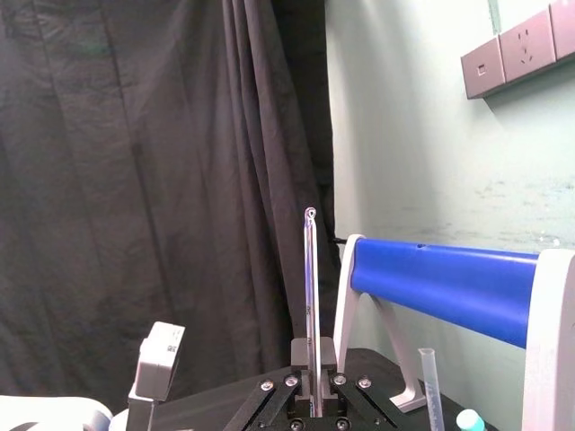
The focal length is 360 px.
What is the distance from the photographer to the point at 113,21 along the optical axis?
3.605 feet

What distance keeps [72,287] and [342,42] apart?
1185mm

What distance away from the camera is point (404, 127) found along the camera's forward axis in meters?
0.947

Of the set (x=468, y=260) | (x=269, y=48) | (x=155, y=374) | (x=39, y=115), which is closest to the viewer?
(x=155, y=374)

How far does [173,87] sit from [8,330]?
3.046ft

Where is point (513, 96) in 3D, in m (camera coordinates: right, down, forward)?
(0.409, -0.230, 0.644)

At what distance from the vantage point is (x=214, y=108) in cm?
114.3

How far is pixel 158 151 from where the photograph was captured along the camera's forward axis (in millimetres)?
1133

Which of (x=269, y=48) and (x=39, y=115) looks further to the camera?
(x=39, y=115)

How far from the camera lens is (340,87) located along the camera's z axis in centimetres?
122.5

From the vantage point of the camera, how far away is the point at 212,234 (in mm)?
1160

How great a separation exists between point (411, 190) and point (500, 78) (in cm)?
38.4

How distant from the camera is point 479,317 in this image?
296 millimetres

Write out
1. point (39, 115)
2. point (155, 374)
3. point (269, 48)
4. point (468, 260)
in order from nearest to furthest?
point (155, 374) → point (468, 260) → point (269, 48) → point (39, 115)

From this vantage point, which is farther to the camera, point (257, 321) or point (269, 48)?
point (257, 321)

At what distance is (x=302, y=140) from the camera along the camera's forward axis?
91.8 cm

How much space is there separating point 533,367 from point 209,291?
1.033 metres

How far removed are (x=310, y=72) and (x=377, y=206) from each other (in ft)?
1.595

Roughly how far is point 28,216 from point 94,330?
1.362ft

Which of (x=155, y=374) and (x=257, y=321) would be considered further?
(x=257, y=321)

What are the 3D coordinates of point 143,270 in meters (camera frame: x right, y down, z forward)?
(-0.479, 0.161, 1.144)

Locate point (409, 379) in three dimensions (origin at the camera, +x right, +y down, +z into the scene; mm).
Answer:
(184, 246, 547)

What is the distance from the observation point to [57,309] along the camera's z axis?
3.663 ft
